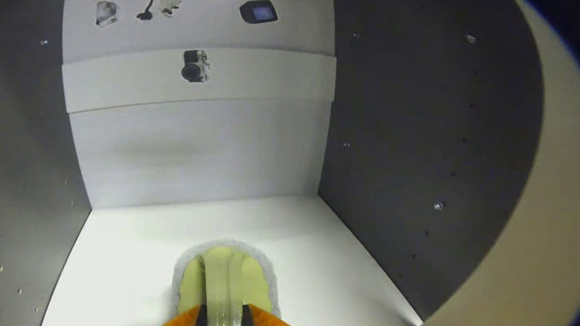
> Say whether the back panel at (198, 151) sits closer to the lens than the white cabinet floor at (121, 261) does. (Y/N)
N
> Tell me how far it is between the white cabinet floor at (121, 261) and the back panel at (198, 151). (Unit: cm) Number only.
18
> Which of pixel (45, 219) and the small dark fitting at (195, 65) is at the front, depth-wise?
pixel (45, 219)
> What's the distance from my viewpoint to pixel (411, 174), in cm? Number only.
23
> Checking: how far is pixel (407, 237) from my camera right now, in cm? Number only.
23
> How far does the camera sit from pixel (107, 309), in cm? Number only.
15
